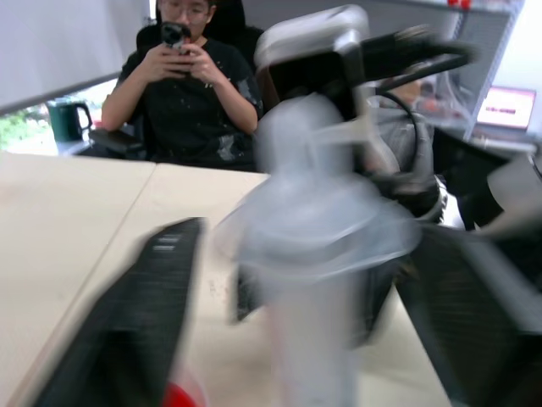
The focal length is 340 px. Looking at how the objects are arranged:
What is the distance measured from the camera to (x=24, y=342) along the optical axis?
0.30 m

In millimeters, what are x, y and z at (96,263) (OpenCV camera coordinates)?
(-207, 68, 393)

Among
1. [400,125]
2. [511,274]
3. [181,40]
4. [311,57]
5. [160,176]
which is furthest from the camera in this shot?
[181,40]

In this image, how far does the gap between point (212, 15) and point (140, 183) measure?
652mm

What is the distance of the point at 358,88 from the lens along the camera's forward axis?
0.487ft

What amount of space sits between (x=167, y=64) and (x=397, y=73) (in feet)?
2.73

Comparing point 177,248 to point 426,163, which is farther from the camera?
point 426,163

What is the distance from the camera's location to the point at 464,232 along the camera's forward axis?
0.267ft

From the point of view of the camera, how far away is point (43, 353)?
0.951ft

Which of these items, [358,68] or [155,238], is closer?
[155,238]

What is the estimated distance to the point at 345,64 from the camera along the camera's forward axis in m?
0.14

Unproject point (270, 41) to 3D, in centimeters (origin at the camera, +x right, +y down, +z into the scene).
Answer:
(0.0, -7.1, 14.2)

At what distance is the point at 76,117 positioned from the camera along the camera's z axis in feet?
3.93

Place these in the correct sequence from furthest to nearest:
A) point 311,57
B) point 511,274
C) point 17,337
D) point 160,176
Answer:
point 160,176
point 17,337
point 311,57
point 511,274

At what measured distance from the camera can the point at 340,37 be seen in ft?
0.45

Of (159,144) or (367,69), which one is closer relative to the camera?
(367,69)

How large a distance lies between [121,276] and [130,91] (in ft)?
3.10

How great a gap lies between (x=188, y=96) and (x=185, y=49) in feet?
0.49

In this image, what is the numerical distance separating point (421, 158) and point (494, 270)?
197mm

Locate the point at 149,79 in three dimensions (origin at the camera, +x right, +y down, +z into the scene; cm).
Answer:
(-32.0, -33.5, 87.0)

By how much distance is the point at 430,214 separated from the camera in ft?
1.01

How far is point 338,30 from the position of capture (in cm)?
13.6

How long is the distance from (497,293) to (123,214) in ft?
1.63
